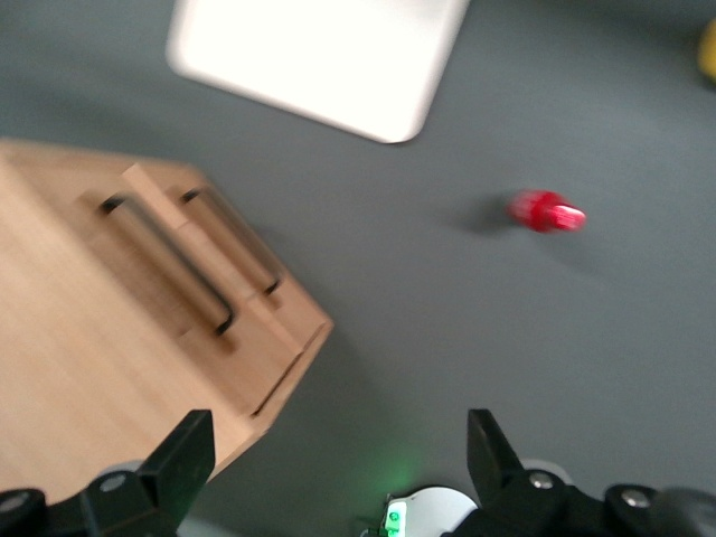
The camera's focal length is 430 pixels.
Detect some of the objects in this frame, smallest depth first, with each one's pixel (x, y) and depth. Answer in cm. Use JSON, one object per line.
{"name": "wooden drawer cabinet", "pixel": [134, 299], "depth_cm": 36.1}
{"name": "red bottle", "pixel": [540, 212], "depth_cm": 52.2}
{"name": "white tray", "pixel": [373, 69], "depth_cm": 61.4}

